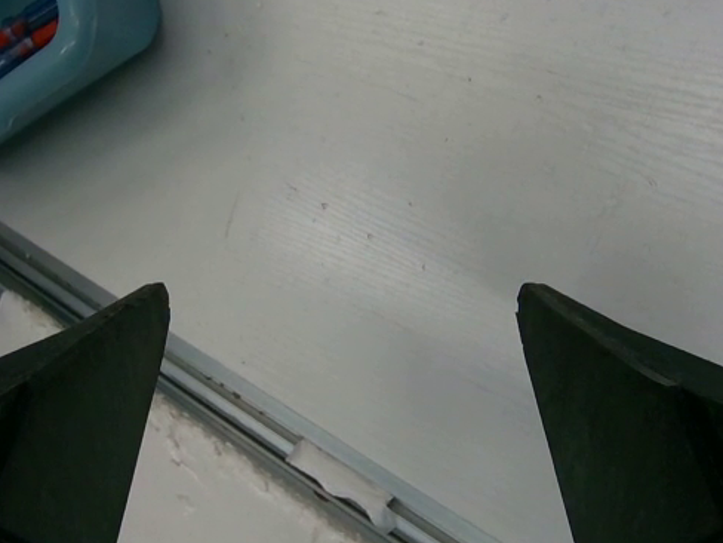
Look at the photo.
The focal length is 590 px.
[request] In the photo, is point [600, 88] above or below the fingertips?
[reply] above
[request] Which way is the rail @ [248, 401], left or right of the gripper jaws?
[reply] left
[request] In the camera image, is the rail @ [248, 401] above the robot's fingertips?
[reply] no
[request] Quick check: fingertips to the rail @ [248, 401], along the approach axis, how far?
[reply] around 0.062 metres
